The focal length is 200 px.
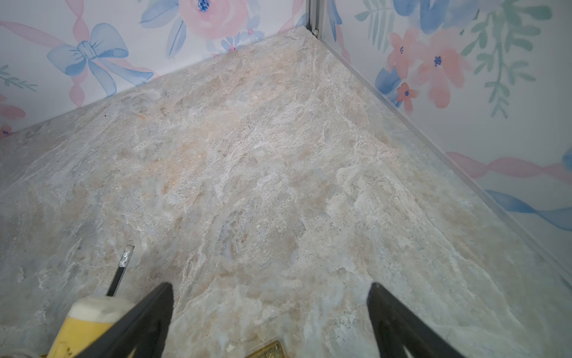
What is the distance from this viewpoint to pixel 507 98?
0.753ft

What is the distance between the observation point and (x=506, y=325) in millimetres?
191

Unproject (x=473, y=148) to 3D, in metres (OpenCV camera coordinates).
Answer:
(0.283, -0.040, 0.282)

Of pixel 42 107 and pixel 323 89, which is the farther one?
pixel 42 107

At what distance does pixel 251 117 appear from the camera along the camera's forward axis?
1.209ft

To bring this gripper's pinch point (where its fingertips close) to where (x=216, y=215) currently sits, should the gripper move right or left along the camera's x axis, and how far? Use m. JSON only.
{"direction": "left", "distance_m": 0.082}

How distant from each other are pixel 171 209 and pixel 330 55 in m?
0.41

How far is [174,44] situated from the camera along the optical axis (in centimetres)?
45.7

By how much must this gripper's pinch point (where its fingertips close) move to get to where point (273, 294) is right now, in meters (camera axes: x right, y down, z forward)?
(0.000, 0.071, 0.133)

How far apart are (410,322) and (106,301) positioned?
9.05 inches

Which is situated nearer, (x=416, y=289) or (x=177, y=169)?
(x=416, y=289)

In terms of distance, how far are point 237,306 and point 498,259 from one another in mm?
290

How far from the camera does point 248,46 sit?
0.48 metres

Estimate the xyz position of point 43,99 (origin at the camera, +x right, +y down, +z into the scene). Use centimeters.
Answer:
(-50.2, -16.2, 43.5)

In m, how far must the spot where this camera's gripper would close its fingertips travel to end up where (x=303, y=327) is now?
0.15

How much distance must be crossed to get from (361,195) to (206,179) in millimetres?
229

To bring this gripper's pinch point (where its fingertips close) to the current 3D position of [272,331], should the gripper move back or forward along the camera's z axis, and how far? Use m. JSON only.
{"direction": "forward", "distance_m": 0.116}

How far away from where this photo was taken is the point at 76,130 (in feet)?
1.35

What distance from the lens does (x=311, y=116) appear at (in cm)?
35.1

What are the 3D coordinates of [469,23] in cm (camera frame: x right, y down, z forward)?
(23.4, -17.2, 23.8)

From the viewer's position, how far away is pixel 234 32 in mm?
484

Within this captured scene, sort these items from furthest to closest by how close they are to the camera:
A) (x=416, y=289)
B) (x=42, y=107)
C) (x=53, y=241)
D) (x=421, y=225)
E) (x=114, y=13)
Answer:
1. (x=42, y=107)
2. (x=114, y=13)
3. (x=53, y=241)
4. (x=421, y=225)
5. (x=416, y=289)

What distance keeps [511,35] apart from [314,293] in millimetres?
329

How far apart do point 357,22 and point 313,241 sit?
417 mm

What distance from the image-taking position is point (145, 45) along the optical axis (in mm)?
440

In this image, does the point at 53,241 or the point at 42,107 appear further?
the point at 42,107

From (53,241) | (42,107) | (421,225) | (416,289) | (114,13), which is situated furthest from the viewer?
(42,107)
